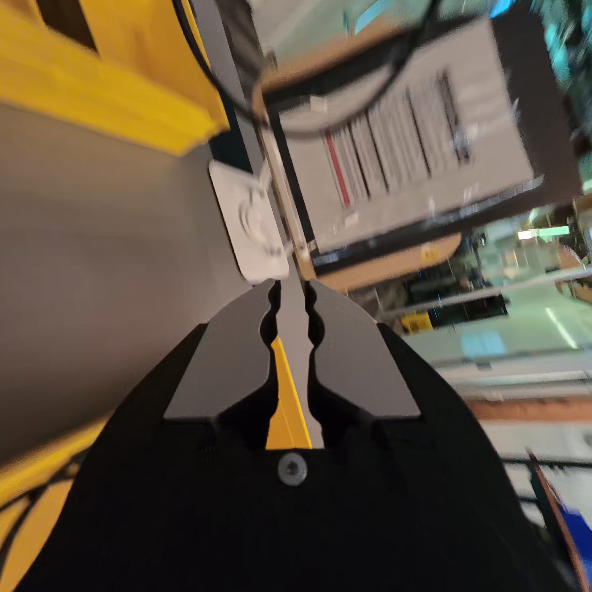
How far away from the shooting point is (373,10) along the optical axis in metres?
3.13

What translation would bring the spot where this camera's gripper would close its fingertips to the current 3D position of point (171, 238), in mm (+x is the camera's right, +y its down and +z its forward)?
(-174, -74, 206)

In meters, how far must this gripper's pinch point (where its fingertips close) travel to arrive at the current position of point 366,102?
0.35

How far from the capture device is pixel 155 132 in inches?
12.99

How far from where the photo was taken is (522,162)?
1.026 feet

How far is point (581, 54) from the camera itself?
264.4cm

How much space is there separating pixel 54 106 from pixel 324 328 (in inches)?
14.50

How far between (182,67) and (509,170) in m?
0.47

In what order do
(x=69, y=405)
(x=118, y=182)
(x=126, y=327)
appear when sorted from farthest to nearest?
(x=118, y=182) > (x=126, y=327) > (x=69, y=405)

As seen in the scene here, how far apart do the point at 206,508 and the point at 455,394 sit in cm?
6.6

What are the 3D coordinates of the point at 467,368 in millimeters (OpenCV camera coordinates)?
(2425, 1031, 3510)

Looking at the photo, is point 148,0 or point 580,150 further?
point 580,150

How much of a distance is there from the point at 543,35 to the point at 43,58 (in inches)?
24.06

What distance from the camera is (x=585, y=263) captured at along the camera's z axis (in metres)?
2.94

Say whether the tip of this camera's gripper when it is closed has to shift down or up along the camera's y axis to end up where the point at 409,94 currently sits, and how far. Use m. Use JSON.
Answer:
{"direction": "up", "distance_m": 0.266}

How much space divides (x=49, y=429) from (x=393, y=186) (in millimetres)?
460

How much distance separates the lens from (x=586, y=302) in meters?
4.07

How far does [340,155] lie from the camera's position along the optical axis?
36.1 cm

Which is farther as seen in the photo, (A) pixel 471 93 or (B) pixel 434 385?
(A) pixel 471 93

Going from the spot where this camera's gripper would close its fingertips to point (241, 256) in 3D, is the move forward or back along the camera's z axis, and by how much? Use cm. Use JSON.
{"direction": "forward", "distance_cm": 31.3}

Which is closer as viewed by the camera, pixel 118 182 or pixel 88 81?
pixel 88 81

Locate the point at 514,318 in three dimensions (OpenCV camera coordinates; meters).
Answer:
(3.468, 0.365, 3.944)

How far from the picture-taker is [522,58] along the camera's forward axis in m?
0.33

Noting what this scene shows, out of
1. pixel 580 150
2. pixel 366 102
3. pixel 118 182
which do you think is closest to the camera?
pixel 118 182

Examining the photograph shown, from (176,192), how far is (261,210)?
198 millimetres

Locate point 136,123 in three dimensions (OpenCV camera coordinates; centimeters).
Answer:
(-19.7, -21.3, 30.7)

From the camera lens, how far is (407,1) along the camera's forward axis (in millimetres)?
3145
